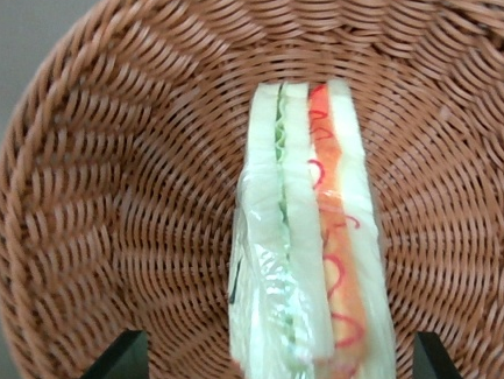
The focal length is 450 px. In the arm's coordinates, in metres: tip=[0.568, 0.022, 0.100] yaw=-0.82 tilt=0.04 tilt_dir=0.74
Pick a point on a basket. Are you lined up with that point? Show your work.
Basket: at (94, 201)
Spot straight below the gripper: (283, 338)
Gap right in the picture ≈ -0.105 m
Gap up in the picture ≈ 0.040 m
Picture right, in the arm's axes = (cos(yaw), sin(yaw)) = (cos(-0.82), sin(-0.82)) = (0.682, -0.731)
Picture up, in the arm's axes = (-sin(yaw), cos(yaw)) = (0.731, 0.682)
Move = gap right · picture right + gap up · picture up = -0.105 · (0.682, -0.731) + 0.040 · (0.731, 0.682) = (-0.042, 0.104) m
Goal = tip + move = (0.568, 0.022) + (-0.042, 0.104) = (0.526, 0.126) m
Distance to move = √((-0.042)² + 0.104²) = 0.112 m
Lined up (within 0.02 m)? 0.112 ≥ 0.02, so no
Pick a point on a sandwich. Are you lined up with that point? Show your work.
Sandwich: at (309, 259)
Spot straight below the gripper: (283, 338)
Gap right in the picture ≈ 0.010 m
Gap up in the picture ≈ 0.031 m
Picture right, in the arm's axes = (cos(yaw), sin(yaw)) = (cos(-0.82), sin(-0.82)) = (0.682, -0.731)
Picture up, in the arm's axes = (-sin(yaw), cos(yaw)) = (0.731, 0.682)
Move = gap right · picture right + gap up · picture up = 0.010 · (0.682, -0.731) + 0.031 · (0.731, 0.682) = (0.029, 0.014) m
Goal = tip + move = (0.568, 0.022) + (0.029, 0.014) = (0.597, 0.036) m
Distance to move = √(0.029² + 0.014²) = 0.032 m
Lined up (within 0.02 m)? 0.032 ≥ 0.02, so no
